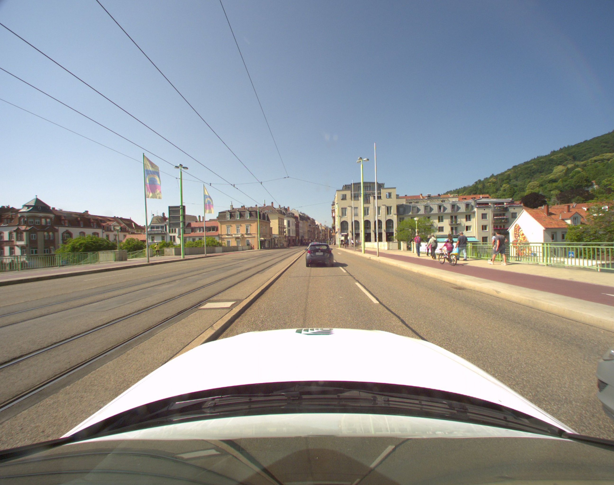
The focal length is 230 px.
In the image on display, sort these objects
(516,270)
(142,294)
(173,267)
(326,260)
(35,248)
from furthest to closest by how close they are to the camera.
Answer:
(35,248) → (173,267) → (326,260) → (516,270) → (142,294)

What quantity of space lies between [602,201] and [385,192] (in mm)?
36520

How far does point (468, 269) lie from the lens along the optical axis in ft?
33.1

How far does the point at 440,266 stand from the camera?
11.3 meters

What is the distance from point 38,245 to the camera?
61.8m

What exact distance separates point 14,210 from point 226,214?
65.1 meters

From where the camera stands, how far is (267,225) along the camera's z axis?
232 ft

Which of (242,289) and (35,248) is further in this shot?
(35,248)

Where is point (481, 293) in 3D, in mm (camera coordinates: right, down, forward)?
(4900, 1472, 6602)

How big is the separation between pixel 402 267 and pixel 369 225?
47.3 m

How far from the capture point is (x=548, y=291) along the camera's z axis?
225 inches

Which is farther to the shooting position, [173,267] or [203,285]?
[173,267]

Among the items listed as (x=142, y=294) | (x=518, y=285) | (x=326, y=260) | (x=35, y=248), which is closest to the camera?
(x=518, y=285)

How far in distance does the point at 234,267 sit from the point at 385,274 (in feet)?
30.4

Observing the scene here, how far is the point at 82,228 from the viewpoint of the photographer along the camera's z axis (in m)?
74.0

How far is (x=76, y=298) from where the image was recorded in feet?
21.8

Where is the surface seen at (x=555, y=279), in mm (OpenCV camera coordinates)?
(7562, 1182, 7123)

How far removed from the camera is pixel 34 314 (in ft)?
16.9

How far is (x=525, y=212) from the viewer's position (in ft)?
148

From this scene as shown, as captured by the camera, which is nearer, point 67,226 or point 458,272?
point 458,272

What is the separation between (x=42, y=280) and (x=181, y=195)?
52.3ft

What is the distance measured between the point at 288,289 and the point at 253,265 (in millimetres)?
8798

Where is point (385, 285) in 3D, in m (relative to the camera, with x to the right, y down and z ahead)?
(2.58, 1.51, 8.04)
